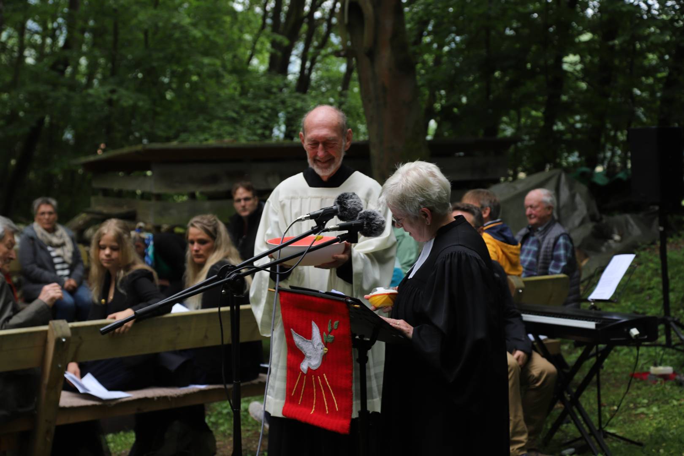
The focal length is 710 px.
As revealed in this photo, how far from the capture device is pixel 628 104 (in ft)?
37.3

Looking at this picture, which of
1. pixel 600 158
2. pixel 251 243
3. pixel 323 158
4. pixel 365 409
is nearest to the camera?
pixel 365 409

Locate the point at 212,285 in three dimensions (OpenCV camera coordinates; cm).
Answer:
(-51, 22, 277)

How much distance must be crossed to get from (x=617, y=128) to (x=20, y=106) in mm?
11018

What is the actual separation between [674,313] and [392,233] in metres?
6.33

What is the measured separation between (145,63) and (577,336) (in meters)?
11.4

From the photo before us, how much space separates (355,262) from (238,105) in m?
10.6

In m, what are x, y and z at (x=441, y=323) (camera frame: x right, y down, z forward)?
(0.37, 0.36, 2.68)

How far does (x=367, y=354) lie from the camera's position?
3.24m

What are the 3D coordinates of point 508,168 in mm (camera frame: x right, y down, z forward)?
(2848, -1024, 12141)

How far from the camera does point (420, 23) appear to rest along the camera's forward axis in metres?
12.2

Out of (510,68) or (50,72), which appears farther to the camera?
(50,72)

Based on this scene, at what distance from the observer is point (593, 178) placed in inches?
489

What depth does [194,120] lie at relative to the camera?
13547mm

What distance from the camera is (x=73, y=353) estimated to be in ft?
13.1

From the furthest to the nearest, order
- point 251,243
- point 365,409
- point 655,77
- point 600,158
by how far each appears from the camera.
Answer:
point 600,158 → point 655,77 → point 251,243 → point 365,409

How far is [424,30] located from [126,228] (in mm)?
8712

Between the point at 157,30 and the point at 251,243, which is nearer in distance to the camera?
the point at 251,243

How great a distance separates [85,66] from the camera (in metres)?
17.2

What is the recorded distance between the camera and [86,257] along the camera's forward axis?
29.7 ft

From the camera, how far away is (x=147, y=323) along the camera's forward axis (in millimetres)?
4234

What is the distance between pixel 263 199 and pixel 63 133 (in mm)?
9413

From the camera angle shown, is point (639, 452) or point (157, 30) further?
point (157, 30)
